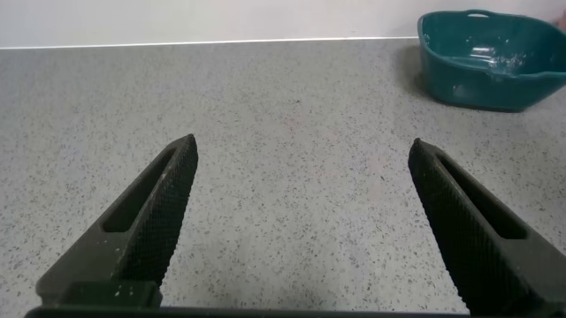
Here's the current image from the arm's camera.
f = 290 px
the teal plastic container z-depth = 50.8cm.
